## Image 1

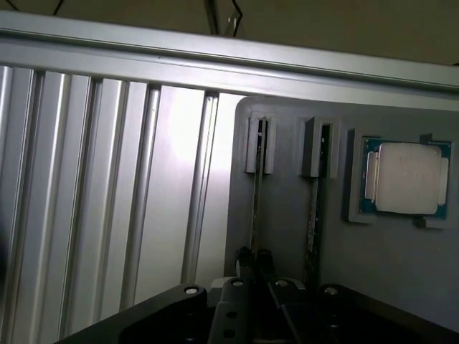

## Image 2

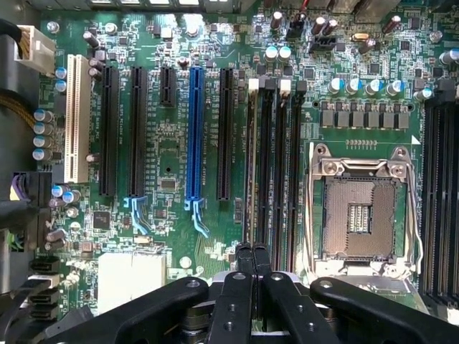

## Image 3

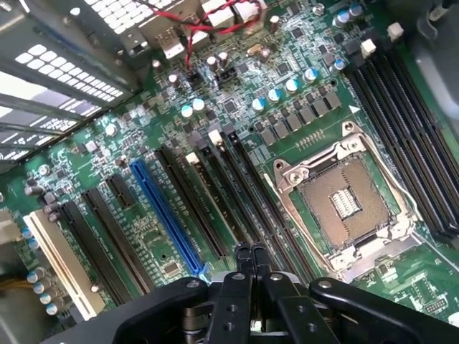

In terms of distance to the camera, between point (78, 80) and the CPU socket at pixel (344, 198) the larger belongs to the CPU socket at pixel (344, 198).
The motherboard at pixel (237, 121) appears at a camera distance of 20.4 cm.
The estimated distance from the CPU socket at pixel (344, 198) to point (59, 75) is 19.0 cm.
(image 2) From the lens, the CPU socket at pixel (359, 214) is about 19.8 cm away.
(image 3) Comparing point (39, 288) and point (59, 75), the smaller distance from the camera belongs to point (59, 75).
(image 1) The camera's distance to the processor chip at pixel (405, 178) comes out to 16.6 cm.
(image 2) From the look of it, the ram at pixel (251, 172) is 19.8 cm from the camera.
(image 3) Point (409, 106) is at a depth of 19.7 cm.
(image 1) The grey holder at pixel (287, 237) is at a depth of 17.9 cm.
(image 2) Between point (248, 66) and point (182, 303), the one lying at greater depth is point (248, 66).
